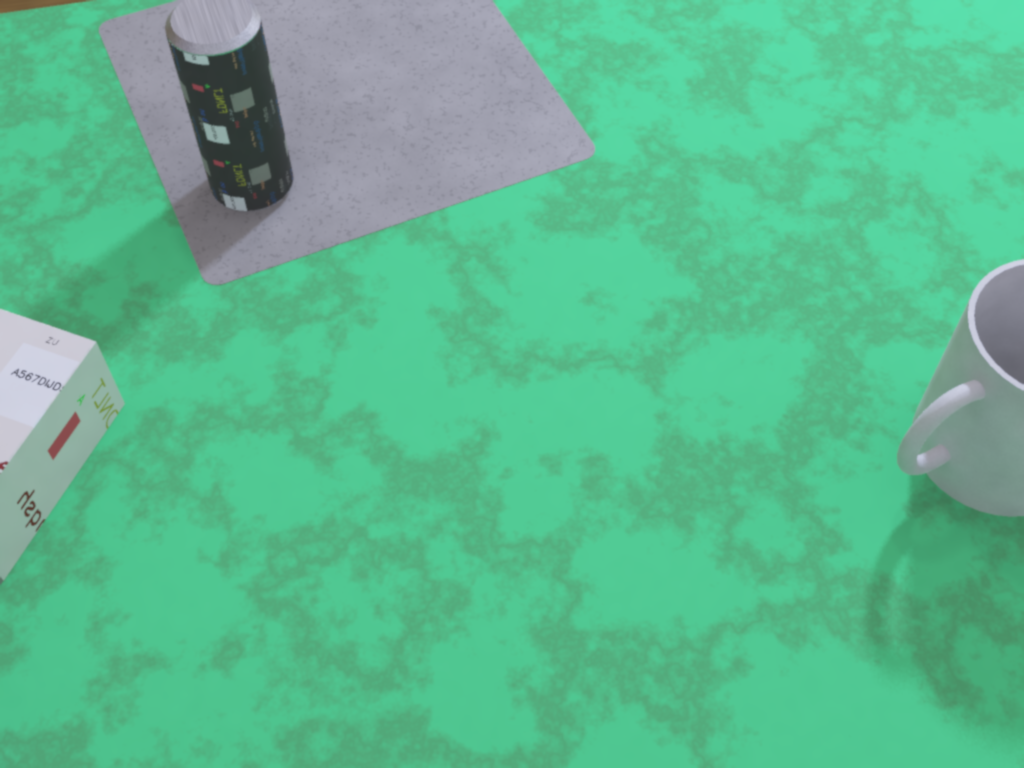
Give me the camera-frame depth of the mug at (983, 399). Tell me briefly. Roughly 24.0in.
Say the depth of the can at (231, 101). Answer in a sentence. The camera is 28.0in from the can at (231, 101).
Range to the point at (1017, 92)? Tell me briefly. Looks like 33.6in.
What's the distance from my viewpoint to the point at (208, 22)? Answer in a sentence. It's about 27.2in away.
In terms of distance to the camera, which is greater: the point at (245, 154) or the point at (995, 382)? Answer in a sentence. I think the point at (245, 154).
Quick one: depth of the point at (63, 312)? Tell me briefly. Estimated at 29.4in.
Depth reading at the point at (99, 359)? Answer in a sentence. It's 26.3in away.
